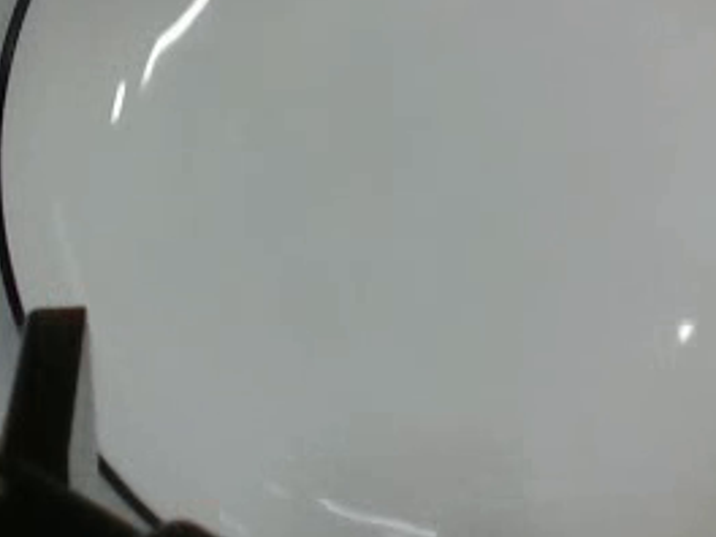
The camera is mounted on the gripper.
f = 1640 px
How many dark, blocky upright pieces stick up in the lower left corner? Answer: Just one
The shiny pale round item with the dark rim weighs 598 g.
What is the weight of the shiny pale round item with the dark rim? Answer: It weighs 598 g.
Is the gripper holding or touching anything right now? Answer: The gripper isn't visibly holding anything, though its dark finger overlaps the edge of the glossy pale surface in view, so I can't tell whether it is touching it.
is the point at x=644, y=120 closer than 160 mm to the camera
Format: JSON Answer: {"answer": false}
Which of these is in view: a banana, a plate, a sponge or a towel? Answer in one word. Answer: Plate
